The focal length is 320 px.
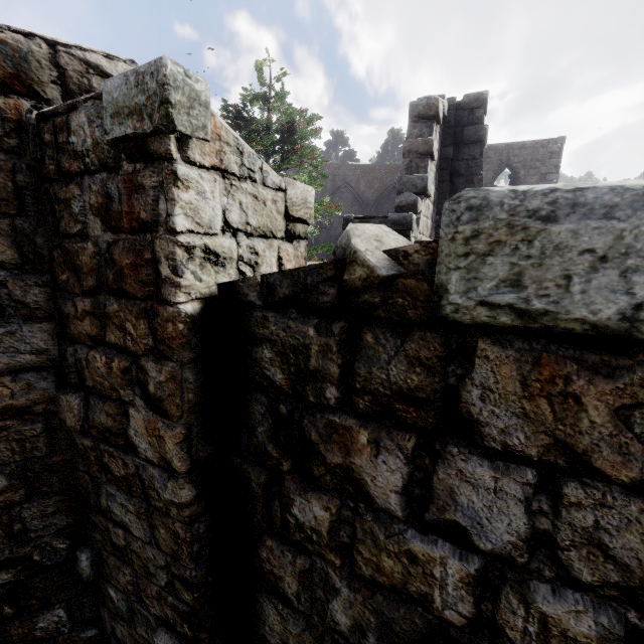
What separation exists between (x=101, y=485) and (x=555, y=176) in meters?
26.7

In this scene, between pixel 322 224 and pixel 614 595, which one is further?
pixel 322 224

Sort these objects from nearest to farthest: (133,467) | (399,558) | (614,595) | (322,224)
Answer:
(614,595) → (399,558) → (133,467) → (322,224)

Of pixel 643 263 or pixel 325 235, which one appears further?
pixel 325 235

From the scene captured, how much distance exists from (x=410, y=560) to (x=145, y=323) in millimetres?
1807

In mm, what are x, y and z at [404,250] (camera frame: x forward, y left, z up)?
(1331, -339, 297)

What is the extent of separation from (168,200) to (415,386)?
1.43 m

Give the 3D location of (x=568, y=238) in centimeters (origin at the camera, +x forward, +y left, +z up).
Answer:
(102, -78, 26)

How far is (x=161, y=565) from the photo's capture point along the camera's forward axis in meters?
2.12

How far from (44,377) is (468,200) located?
277 centimetres

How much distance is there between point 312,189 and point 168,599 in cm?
310

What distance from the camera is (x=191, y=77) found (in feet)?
4.93

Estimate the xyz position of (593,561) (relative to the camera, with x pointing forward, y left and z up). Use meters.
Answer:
(1.20, -1.01, -0.90)

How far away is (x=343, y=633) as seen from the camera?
1871mm

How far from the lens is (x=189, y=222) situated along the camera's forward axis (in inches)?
63.4

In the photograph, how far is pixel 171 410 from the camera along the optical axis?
1.76m

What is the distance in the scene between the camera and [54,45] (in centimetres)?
188

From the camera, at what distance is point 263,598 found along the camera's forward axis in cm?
215

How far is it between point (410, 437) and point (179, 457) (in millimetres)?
1263

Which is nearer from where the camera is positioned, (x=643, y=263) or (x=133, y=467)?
(x=643, y=263)

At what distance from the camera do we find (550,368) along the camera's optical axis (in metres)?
1.17

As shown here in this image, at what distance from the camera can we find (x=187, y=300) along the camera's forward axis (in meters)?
1.66

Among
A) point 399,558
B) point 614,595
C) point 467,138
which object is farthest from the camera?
point 467,138
